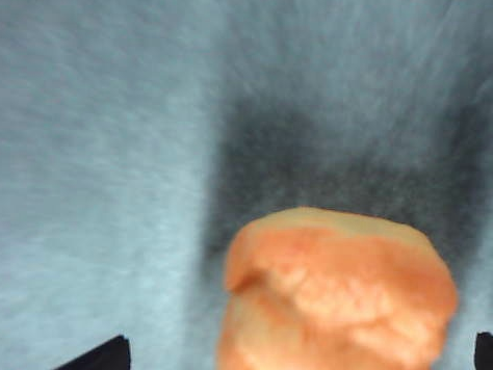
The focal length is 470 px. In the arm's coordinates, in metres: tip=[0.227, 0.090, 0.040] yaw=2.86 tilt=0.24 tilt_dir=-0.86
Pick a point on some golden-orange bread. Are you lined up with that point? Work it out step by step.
Golden-orange bread: pixel (335, 352)
Where the gripper would land: (305, 349)
Offset right in the image ≈ 0.009 m
Offset up in the image ≈ 0.008 m
Image right, in the arm's axes = (cos(yaw), sin(yaw)) = (cos(2.86), sin(2.86)) = (-0.961, 0.278)
Image up, in the arm's axes = (-sin(yaw), cos(yaw)) = (-0.278, -0.961)
Move = offset right · image right + offset up · image up = 0.009 · (-0.961, 0.278) + 0.008 · (-0.278, -0.961) = (-0.011, -0.005) m
Target = tip + move = (0.227, 0.090) + (-0.011, -0.005) = (0.216, 0.085) m
Distance to move = √((-0.011)² + (-0.005)²) = 0.012 m
Lined up (within 0.02 m)? 0.012 < 0.02, so yes
